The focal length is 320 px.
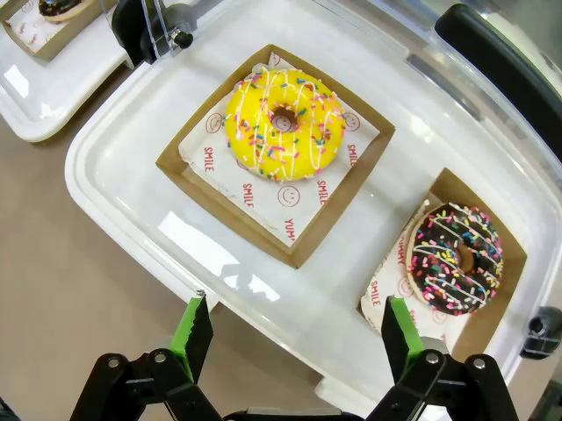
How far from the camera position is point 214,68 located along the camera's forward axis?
0.851ft

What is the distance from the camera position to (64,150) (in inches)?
9.58

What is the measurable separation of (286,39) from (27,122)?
0.868 ft

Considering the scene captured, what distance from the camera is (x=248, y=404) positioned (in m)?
0.229

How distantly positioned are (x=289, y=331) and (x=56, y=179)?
0.245 meters

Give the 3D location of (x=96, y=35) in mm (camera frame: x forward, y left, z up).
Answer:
(251, 194, 192)

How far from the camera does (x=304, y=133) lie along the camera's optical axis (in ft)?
0.748

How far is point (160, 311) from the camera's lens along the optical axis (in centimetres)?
23.4

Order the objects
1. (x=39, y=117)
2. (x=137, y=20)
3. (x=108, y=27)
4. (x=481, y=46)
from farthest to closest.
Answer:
1. (x=108, y=27)
2. (x=39, y=117)
3. (x=137, y=20)
4. (x=481, y=46)

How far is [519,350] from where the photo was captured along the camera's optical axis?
0.239m

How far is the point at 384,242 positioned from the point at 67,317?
282mm

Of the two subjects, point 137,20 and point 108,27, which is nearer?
point 137,20

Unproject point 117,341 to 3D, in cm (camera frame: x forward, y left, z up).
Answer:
(22.5, 13.6, -10.2)

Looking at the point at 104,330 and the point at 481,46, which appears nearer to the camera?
the point at 481,46

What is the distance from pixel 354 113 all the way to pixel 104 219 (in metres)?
0.218

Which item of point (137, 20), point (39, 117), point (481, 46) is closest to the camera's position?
point (481, 46)

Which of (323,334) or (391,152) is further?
(391,152)

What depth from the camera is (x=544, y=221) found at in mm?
281

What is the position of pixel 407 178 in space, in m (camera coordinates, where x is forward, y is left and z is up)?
(0.268, -0.112, 0.036)

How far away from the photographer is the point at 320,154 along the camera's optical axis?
230 millimetres

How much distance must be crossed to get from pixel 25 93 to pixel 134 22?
15.2 centimetres

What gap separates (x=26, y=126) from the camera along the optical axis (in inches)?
8.57

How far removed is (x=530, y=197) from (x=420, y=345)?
11.96 inches
